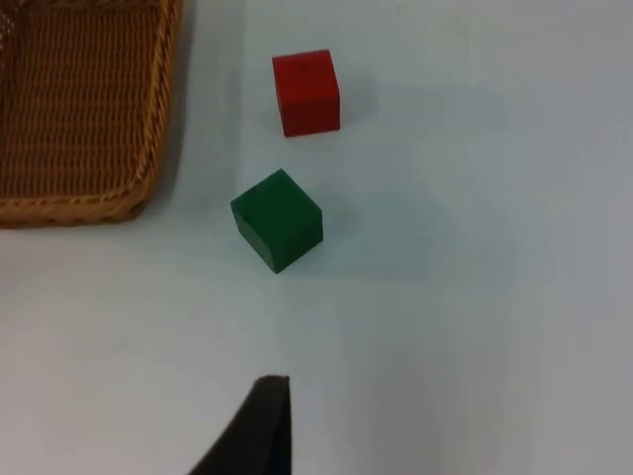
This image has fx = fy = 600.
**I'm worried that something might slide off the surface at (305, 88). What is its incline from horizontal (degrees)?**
2

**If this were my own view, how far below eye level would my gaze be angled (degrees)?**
62

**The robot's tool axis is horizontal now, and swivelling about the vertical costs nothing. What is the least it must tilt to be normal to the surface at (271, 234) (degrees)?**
88

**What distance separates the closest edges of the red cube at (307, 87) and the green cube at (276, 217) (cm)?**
6.5

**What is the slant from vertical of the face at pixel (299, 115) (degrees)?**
3

